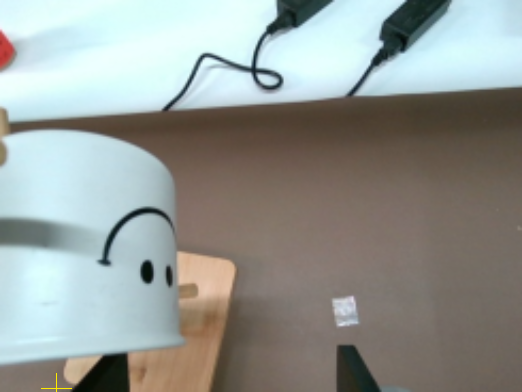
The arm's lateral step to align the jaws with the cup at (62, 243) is 6 cm left.
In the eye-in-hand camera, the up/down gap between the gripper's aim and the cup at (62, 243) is 6 cm up.
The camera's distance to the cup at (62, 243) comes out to 12 cm.
